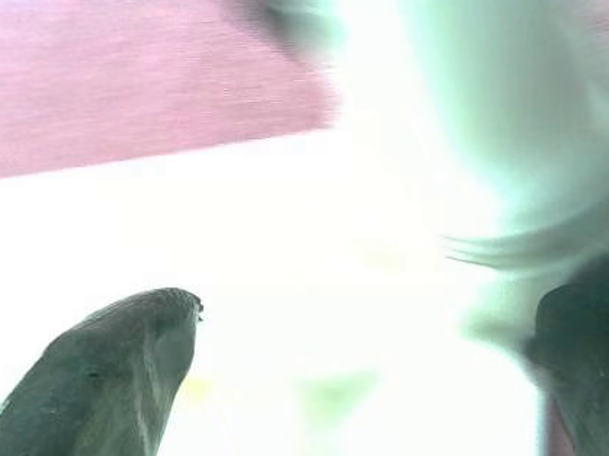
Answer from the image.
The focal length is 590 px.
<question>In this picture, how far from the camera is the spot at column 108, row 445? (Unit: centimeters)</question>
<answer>6.5 cm.</answer>
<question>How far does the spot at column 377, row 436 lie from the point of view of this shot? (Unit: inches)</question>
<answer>6.5 in.</answer>
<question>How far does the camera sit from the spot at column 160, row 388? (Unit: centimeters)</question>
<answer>8.8 cm.</answer>
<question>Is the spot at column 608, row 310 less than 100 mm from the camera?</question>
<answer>Yes.</answer>
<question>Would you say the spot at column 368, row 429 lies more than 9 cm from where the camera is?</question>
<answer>Yes.</answer>
